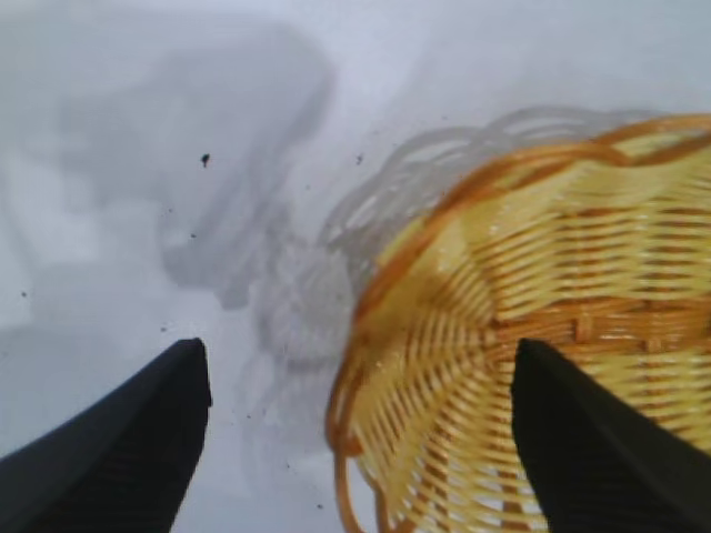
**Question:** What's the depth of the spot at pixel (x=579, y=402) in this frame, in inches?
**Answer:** 3.7 in.

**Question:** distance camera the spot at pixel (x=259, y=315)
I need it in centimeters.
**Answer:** 16.6 cm.

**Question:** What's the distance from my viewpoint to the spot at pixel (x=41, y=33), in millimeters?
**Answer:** 146 mm.

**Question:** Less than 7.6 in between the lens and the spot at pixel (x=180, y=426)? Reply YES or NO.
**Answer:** YES.

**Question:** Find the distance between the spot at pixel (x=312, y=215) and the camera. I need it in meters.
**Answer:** 0.159 m.

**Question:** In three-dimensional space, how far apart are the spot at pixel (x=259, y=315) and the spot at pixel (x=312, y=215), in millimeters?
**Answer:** 33 mm.

